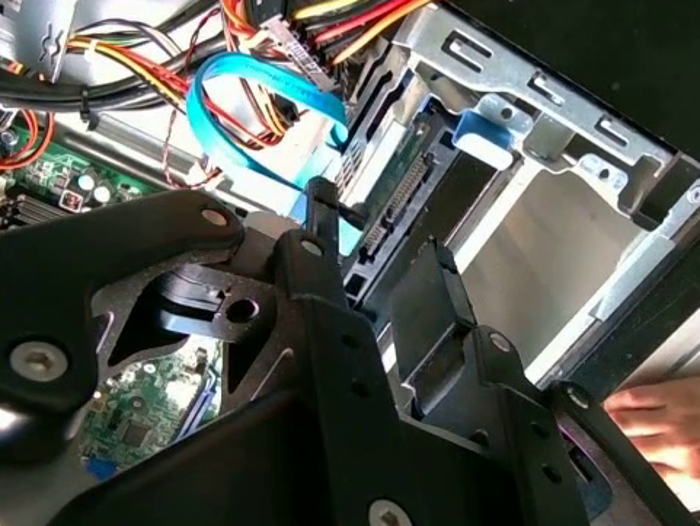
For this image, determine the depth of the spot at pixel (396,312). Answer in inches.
6.0 inches
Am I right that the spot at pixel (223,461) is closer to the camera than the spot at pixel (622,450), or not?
yes
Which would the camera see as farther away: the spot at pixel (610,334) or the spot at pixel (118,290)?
the spot at pixel (610,334)
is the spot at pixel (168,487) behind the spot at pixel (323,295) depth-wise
no
